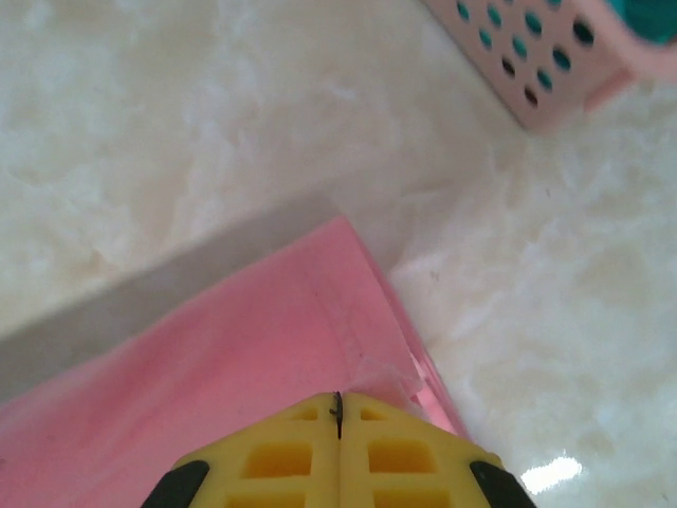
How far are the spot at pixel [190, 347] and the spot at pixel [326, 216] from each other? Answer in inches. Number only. 3.3
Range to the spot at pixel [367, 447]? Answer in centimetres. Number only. 6.9
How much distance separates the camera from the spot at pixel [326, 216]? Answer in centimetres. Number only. 19.1
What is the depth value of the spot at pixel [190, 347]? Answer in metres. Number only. 0.186
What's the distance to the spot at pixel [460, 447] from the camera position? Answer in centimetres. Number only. 6.7
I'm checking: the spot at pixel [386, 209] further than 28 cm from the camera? No.
